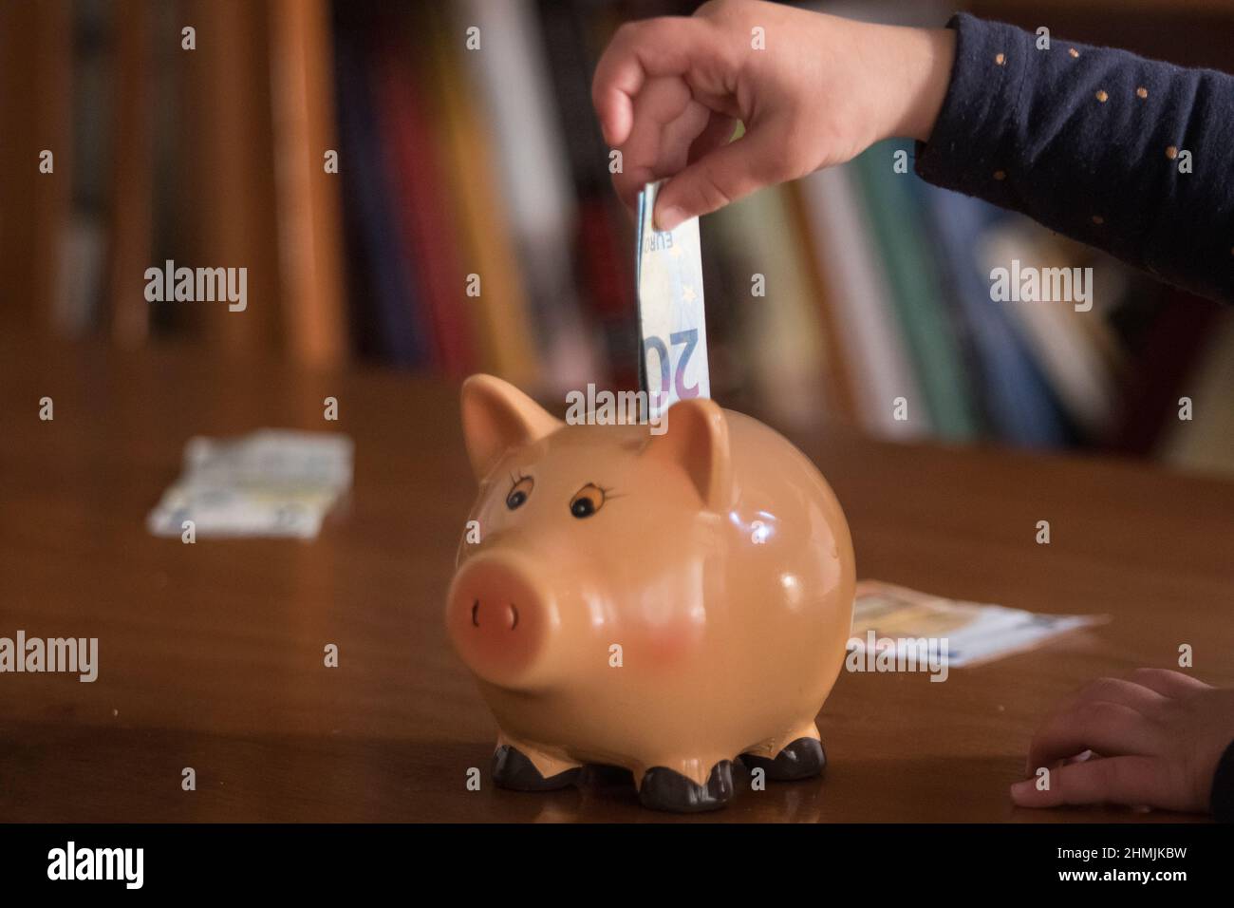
Q: Verify: the blurred banknote on table @ 953,623 has smaller depth from the camera than the spot at 201,524. Yes or no?
A: Yes.
Q: How far back from the lens is the spot at 181,770?
A: 59.2 cm.
Q: In terms of distance to the camera, which is greater: the spot at 30,693 or the spot at 526,657?
A: The spot at 30,693.
Q: Camera-to-piggy bank @ 649,598 range?
A: 55.0 cm.
Q: how far apart the piggy bank @ 649,598 and the blurred banknote on table @ 953,623
A: 19.4 cm.
